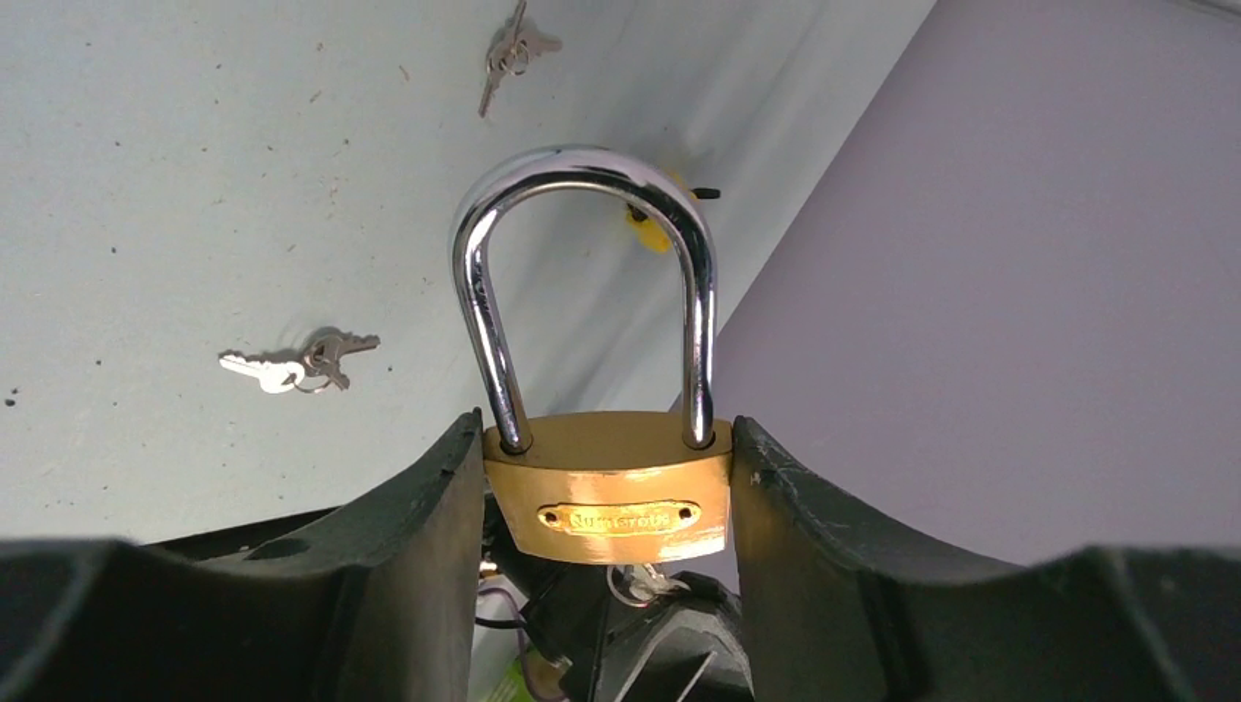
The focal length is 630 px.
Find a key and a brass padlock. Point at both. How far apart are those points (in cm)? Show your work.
Key: pixel (277, 376), depth ≈ 28.7 cm
Brass padlock: pixel (609, 483), depth ≈ 13.6 cm
Gap in the image plane ≈ 15.7 cm
Depth gap = 28.7 - 13.6 = 15.1 cm
Distance = √(gap in the image plane² + depth gap²) = √(15.7² + 15.1²) = 21.8 cm
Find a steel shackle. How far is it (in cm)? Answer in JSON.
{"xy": [553, 168], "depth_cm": 10.0}
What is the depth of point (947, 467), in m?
0.693
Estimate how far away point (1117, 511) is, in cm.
62.6
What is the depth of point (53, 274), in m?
0.196
